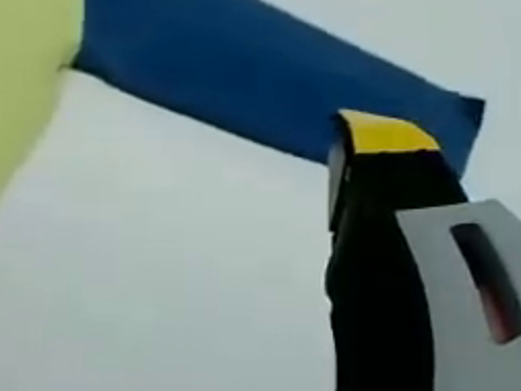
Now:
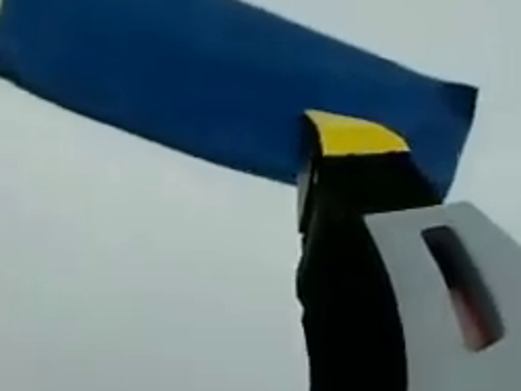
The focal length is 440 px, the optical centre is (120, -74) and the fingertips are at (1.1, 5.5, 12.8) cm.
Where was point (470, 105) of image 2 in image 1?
[478, 115]
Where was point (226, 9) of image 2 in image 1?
[279, 21]
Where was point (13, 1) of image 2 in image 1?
[96, 7]
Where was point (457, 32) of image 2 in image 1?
[468, 53]
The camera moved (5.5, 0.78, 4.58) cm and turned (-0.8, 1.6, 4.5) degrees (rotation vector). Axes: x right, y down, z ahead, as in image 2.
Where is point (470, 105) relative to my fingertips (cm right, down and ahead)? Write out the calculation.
Match in image 1: (478, 115)
Lens distortion: too large to triangulate
Estimated depth ≈ 18.2 cm
Right of the camera ≈ 20.8 cm
Down from the camera ≈ 10.6 cm
Offset = (right, down, depth) - fingertips = (20.8, 10.6, 18.2) - (1.1, 5.5, 12.8) = (19.7, 5.1, 5.4) cm
Between the fingers? no
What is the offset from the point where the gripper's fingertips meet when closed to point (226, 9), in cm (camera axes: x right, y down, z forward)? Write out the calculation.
Match in image 1: (279, 21)
Lens distortion: too large to triangulate
Estimated depth ≈ 29.0 cm
Right of the camera ≈ 7.2 cm
Down from the camera ≈ 5.6 cm
Offset = (right, down, depth) - fingertips = (7.2, 5.6, 29.0) - (1.1, 5.5, 12.8) = (6.1, 0.1, 16.2) cm
Between the fingers? no
